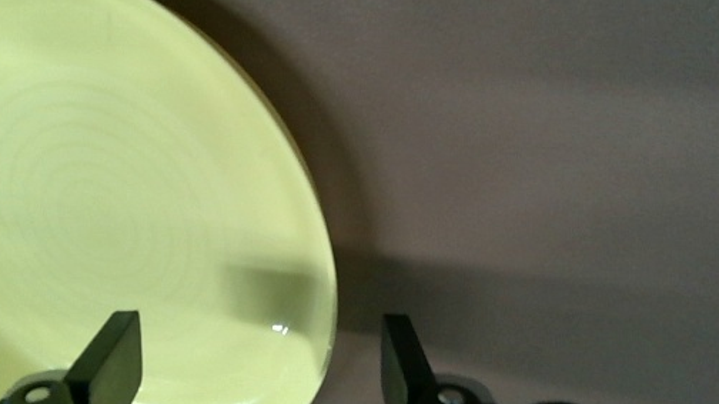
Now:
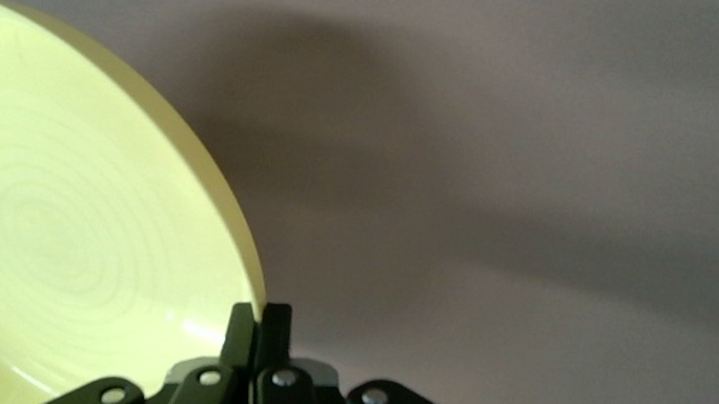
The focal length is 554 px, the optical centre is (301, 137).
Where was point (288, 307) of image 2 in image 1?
on the gripper
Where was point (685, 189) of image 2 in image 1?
[668, 211]
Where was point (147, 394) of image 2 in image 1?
moved
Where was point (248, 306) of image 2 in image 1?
on the gripper
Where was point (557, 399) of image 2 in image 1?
out of view
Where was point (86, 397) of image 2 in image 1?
on the gripper
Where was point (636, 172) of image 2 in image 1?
[591, 191]
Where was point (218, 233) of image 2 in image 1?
moved
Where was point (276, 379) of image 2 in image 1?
on the gripper
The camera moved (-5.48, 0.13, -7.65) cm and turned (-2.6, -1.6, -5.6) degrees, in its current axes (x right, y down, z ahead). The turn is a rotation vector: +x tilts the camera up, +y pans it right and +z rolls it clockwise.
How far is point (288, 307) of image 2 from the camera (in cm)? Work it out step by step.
Same point in image 1: it moves with the camera, so can't triangulate
Estimated depth ~ 15.7 cm
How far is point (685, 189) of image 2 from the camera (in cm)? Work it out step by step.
Same point in image 1: (668, 211)
Lens distortion: small
With the camera's turn undone = (668, 211) rotated by (2.6, 1.6, 5.6) degrees = (680, 223)
Disparity in y = 223 - 189 = 34 px
Pixels from centre = 223 - 137 = 86 px
Depth = (focal length * move down - pixels from centre * move ahead) / disparity = (554 * 0.13 - 86 * (-7.65)) / 34 = (72.02 - (-657.9)) / 34 = 729.92 / 34 = 21.5 cm
